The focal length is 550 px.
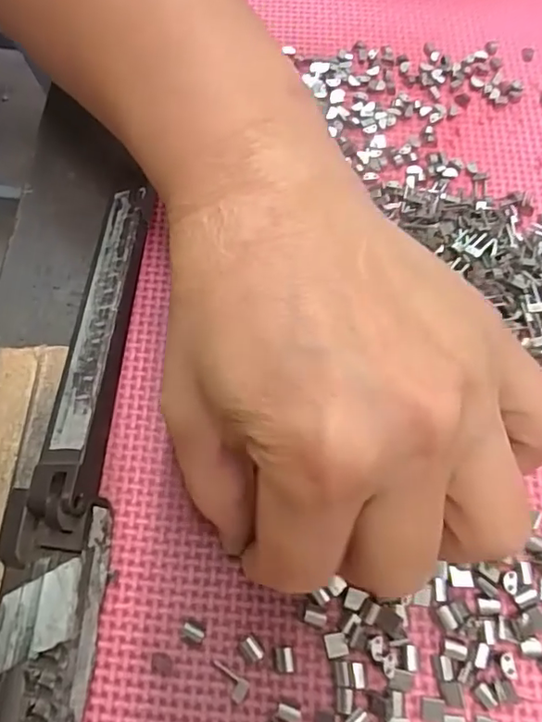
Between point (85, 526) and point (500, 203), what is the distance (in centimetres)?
20.4

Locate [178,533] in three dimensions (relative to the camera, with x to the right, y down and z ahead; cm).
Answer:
(-3.2, 5.6, 18.6)

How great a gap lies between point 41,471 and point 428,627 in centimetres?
13.2

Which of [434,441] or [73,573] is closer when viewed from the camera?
[434,441]

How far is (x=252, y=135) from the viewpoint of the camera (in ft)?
0.44

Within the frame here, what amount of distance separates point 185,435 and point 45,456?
6.0cm

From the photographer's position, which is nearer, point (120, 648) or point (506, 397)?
point (506, 397)

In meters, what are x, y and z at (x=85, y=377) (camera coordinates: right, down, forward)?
(-0.066, 0.005, 0.186)

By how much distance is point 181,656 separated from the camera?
0.18 meters

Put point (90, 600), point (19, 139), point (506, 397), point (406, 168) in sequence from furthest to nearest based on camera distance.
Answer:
1. point (19, 139)
2. point (406, 168)
3. point (90, 600)
4. point (506, 397)

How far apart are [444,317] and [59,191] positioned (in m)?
0.18

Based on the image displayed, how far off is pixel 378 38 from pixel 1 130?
3.481ft

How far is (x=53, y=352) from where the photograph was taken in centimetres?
21.2

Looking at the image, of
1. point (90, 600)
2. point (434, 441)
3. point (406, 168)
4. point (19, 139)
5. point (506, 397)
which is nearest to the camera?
point (434, 441)

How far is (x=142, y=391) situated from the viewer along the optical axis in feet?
0.65

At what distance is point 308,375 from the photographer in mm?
120

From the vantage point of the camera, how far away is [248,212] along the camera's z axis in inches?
5.18

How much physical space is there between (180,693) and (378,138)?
221 millimetres

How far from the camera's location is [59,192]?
0.773 feet

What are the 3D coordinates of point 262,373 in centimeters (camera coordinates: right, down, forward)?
(-0.3, 0.2, 12.4)

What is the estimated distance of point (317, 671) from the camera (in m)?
0.18

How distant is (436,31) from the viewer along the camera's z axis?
0.27m

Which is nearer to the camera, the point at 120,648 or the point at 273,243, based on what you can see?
the point at 273,243
